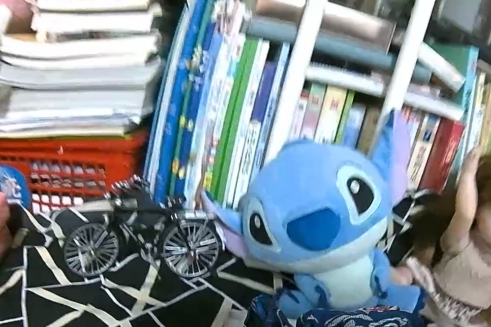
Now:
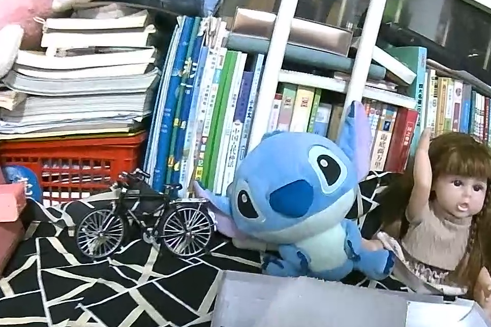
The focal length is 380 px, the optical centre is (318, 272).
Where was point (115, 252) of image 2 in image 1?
[109, 269]
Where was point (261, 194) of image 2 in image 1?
[277, 221]
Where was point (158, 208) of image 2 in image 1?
[159, 222]
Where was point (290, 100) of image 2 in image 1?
[318, 100]
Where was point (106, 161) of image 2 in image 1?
[101, 164]
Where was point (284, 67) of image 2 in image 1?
[313, 60]
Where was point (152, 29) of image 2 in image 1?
[158, 10]
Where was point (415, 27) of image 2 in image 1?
[457, 19]
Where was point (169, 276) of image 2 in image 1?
[167, 304]
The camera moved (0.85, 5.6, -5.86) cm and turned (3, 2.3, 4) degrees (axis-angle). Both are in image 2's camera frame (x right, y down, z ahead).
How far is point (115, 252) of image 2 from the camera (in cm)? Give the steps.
Same point in image 1: (109, 269)
Lens distortion: too large to triangulate
Depth ≈ 41.4 cm
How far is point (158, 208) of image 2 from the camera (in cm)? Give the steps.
Same point in image 1: (159, 222)
Lens distortion: too large to triangulate
Depth ≈ 42.1 cm
